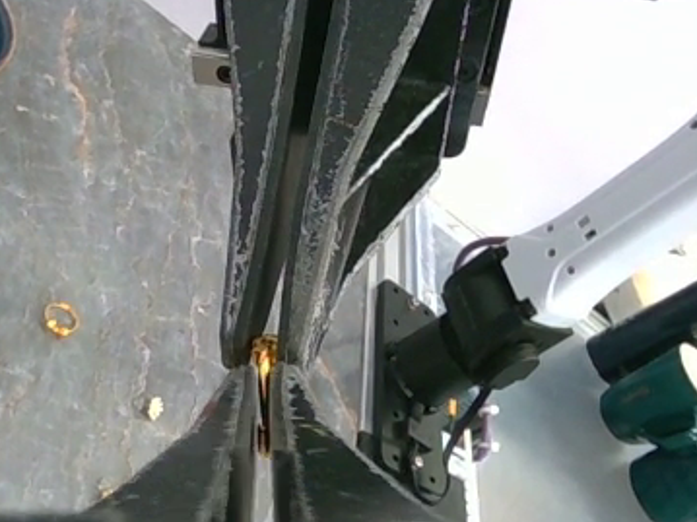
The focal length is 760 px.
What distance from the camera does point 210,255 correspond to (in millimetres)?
567

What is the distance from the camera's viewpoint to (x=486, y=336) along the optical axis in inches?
22.16

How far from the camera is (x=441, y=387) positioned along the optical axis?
24.14 inches

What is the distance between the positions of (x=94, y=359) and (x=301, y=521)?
39.8cm

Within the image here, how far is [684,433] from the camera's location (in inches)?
31.95

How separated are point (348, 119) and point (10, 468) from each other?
0.31 meters

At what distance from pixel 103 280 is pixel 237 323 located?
358mm

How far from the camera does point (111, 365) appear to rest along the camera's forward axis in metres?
0.45

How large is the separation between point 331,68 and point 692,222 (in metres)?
0.40

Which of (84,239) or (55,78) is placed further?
(55,78)

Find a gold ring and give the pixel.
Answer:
(59, 321)

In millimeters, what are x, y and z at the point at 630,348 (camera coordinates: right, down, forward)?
(324, 102, 916)

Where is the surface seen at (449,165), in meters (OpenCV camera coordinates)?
(0.112, -0.108, 0.886)

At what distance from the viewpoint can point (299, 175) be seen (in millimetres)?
147

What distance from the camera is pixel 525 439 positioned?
29.31 inches

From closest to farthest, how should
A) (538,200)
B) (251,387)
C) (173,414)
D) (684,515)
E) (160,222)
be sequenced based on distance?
(251,387), (173,414), (160,222), (684,515), (538,200)

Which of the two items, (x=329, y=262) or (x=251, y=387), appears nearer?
(x=251, y=387)

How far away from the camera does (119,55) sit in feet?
2.04
